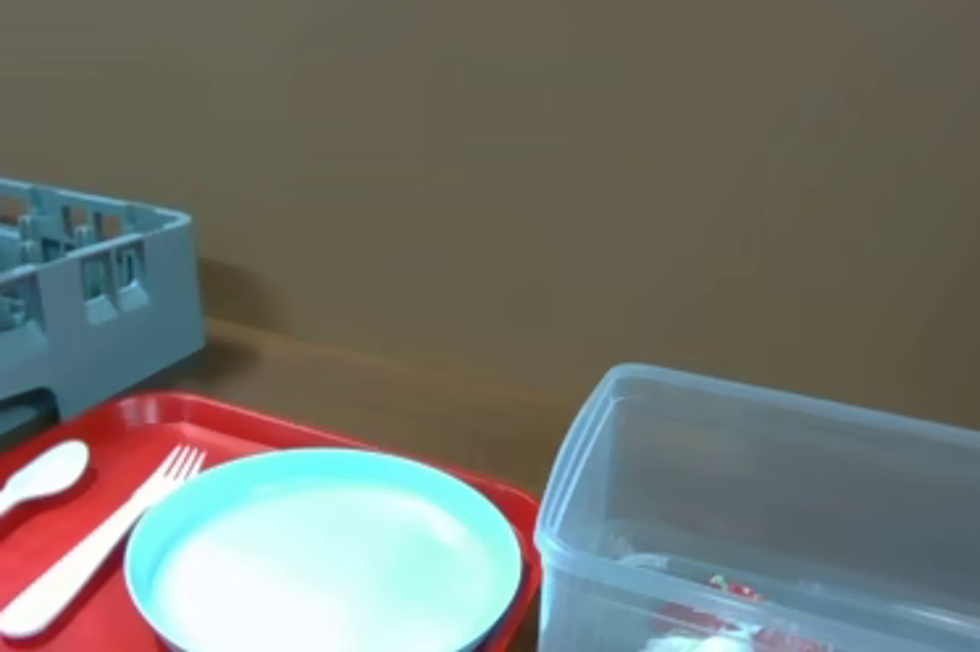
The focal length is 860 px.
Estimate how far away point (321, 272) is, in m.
0.668
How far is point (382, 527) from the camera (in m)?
0.449
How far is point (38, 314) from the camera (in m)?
0.508
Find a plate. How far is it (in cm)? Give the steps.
Position in the image: (324, 561)
Edge pixels: (127, 574), (518, 574)
Size in the image = 518 − 127 = 391 px
Actual size ≈ 17.7 cm
Distance = focal length × actual size ÷ size in the image = 860 × 17.7 ÷ 391 = 38.9 cm
